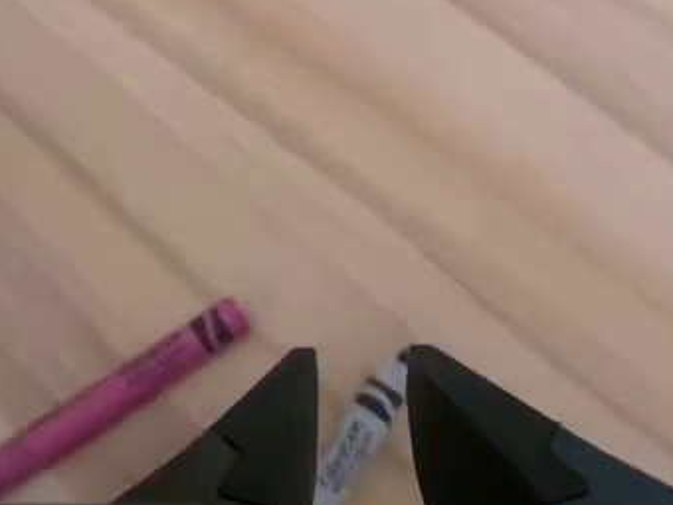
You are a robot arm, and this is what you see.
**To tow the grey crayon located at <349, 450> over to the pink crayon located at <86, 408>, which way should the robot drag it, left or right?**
left

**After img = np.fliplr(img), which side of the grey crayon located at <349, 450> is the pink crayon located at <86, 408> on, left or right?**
right

